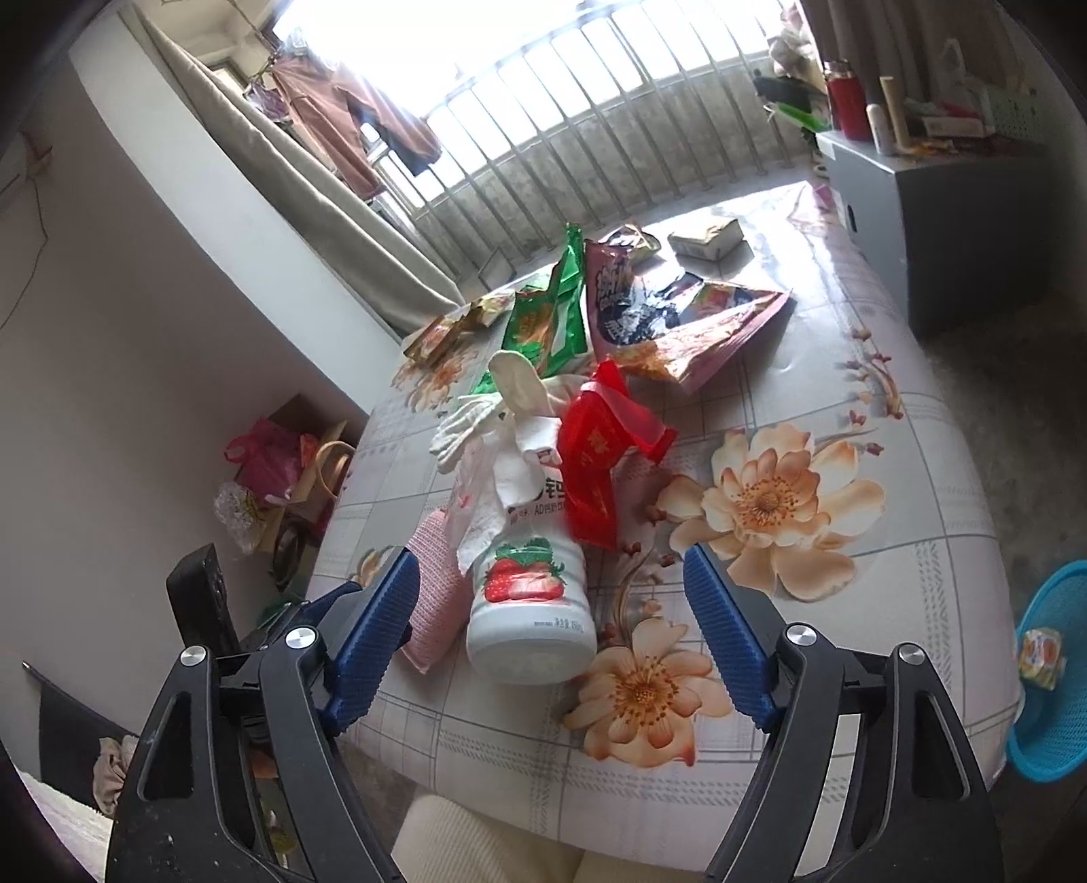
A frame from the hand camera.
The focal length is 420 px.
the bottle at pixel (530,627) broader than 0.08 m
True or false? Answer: false
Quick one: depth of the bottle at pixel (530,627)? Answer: approx. 169 mm
